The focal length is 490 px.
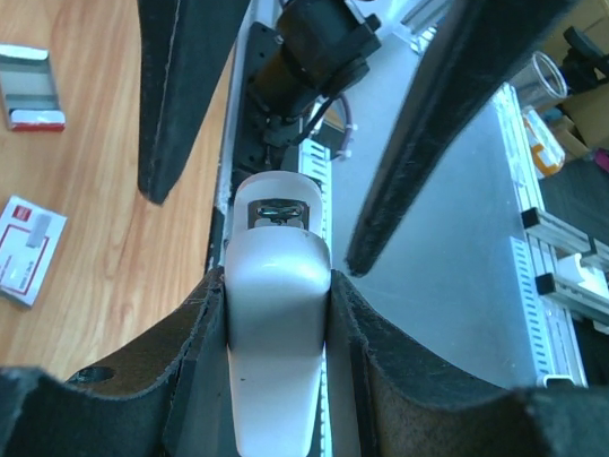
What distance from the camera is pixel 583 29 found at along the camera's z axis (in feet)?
8.449

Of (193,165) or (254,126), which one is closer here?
(193,165)

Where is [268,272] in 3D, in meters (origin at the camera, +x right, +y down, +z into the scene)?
(-0.009, 0.011, 0.121)

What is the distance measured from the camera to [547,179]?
306.9 centimetres

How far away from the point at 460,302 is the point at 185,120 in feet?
1.772

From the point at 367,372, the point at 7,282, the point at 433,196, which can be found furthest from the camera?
the point at 433,196

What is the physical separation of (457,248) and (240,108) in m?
0.334

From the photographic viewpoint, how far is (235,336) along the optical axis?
0.093m

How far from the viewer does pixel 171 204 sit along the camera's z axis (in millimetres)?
405

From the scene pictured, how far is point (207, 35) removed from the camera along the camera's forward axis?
0.367 feet

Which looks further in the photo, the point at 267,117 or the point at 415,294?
the point at 415,294

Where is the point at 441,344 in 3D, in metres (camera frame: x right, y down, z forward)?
(0.150, 0.128, 0.548)

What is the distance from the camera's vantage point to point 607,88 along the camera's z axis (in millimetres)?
3106

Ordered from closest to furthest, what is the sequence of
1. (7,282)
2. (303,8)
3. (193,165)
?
(7,282) < (303,8) < (193,165)

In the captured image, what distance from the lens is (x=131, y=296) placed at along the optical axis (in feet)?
1.168

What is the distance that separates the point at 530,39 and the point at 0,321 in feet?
1.070

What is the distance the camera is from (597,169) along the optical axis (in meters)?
3.705

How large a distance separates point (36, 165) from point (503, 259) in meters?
0.595

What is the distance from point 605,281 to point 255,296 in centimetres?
92.1

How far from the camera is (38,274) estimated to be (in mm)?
312

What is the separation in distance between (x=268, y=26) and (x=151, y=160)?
20.10 inches

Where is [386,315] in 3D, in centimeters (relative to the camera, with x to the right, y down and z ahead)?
(8.4, 8.9, 51.2)

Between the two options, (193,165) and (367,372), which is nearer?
(367,372)
